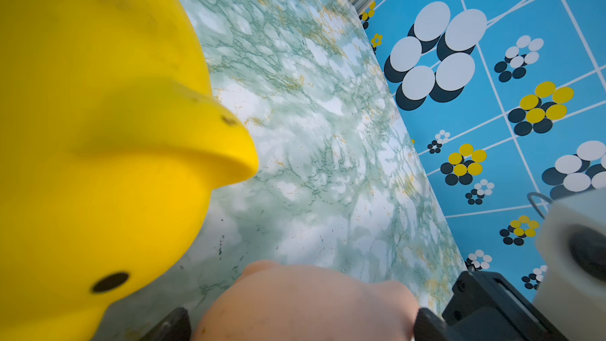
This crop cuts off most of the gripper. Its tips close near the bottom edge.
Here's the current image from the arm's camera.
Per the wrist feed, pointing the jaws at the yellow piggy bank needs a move up.
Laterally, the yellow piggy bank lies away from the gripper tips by 4.4 cm left.
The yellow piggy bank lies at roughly 5.1 cm from the camera.
